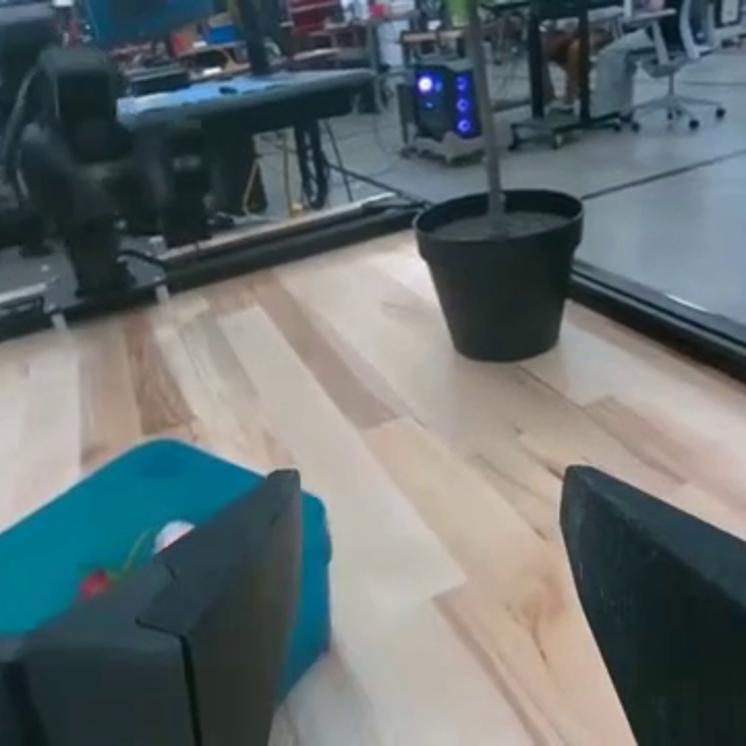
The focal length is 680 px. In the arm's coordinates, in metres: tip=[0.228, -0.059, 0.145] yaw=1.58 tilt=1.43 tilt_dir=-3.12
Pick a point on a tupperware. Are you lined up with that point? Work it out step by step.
Tupperware: pixel (100, 558)
Going straight down, the gripper lands: below the image
Gap right in the image: about -0.156 m
Gap up in the image: about 0.150 m
Image right, in the arm's axes = (cos(yaw), sin(yaw)) = (cos(1.58), sin(1.58)) = (-0.009, 1.000)
Image up, in the arm's axes = (-sin(yaw), cos(yaw)) = (-1.000, -0.009)
Move = gap right * image right + gap up * image up = -0.156 * (-0.009, 1.000) + 0.150 * (-1.000, -0.009) = (-0.149, -0.157) m
Goal = tip + move = (0.228, -0.059) + (-0.149, -0.157) = (0.079, -0.216) m
Distance to move = sqrt((-0.149)^2 + (-0.157)^2) = 0.216 m
Lined up (within 0.02 m)? 0.216 >= 0.02, so no
